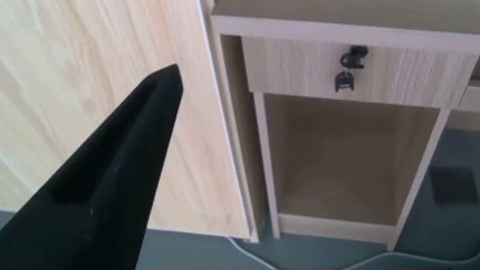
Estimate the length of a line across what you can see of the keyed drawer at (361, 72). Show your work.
Real size: about 29.3 cm
Endpoints: (246, 63), (467, 82)
Apparent size = sqrt((467 - 246)^2 + (82 - 63)^2) = 222 px
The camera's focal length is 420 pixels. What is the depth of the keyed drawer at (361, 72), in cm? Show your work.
Depth = focal length * real size / apparent size = 420 * 29.3 / 222 = 55.4 cm
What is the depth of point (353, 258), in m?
1.04
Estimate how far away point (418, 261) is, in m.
1.03
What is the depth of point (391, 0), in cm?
51.4
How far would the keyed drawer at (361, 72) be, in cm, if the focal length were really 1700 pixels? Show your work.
Depth = focal length * real size / apparent size = 1700 * 29.3 / 222 = 224.4 cm
